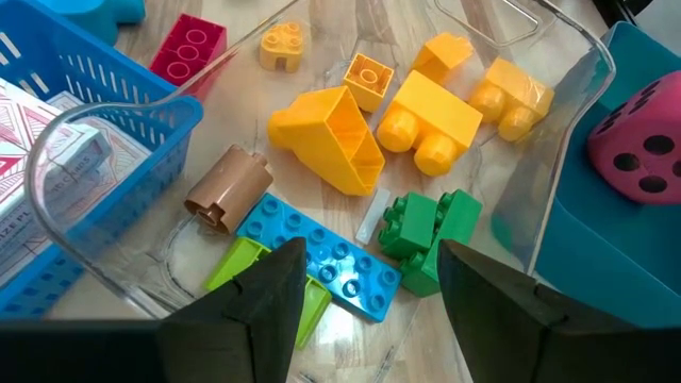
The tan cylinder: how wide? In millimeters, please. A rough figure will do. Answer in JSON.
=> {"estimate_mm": 30}
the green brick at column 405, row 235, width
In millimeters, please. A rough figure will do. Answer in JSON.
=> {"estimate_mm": 29}
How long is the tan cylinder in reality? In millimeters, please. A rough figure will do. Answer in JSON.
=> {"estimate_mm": 46}
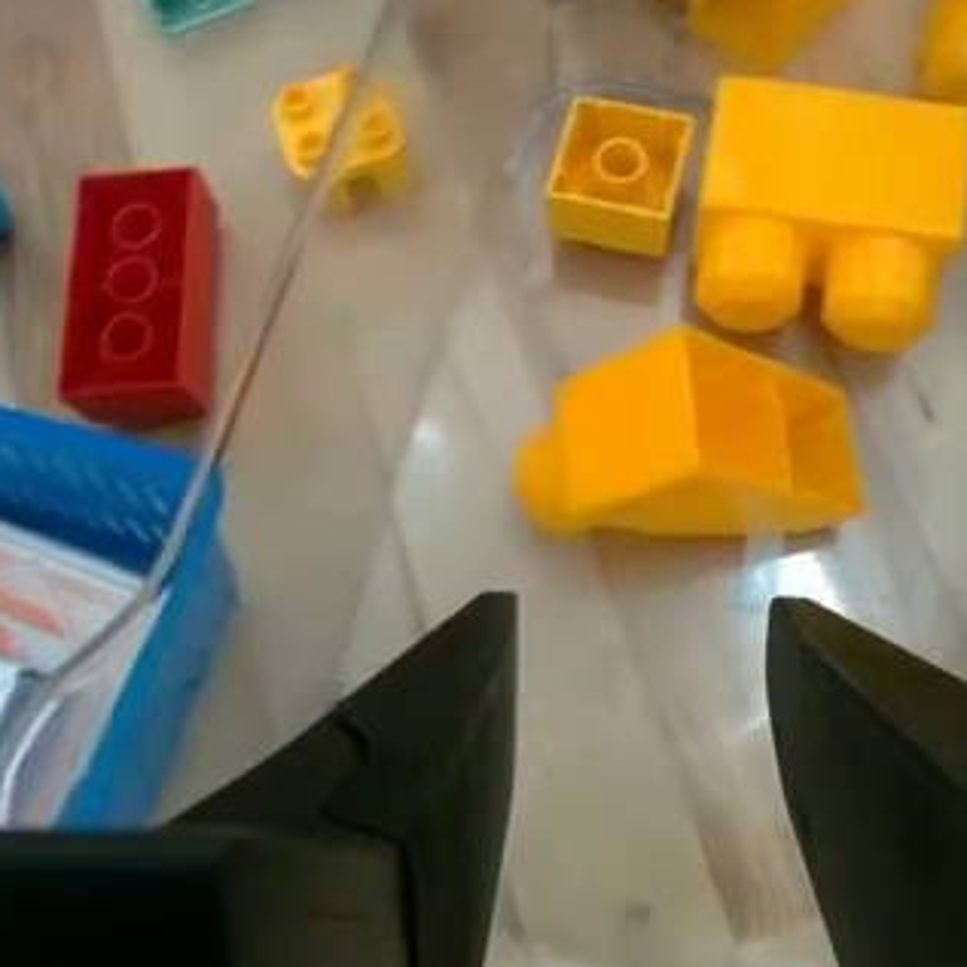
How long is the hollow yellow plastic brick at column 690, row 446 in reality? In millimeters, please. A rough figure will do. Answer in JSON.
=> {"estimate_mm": 72}
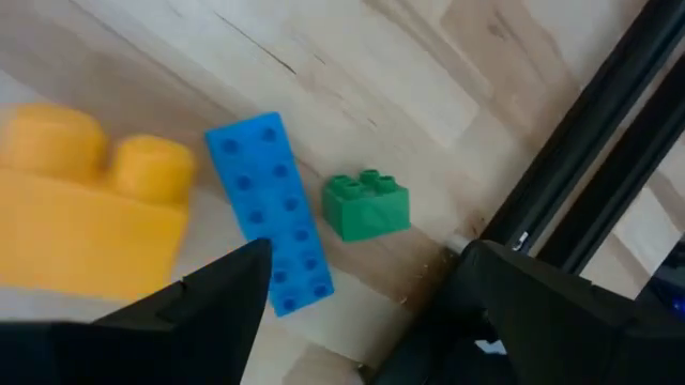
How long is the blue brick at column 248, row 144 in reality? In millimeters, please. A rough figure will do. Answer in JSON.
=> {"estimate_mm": 90}
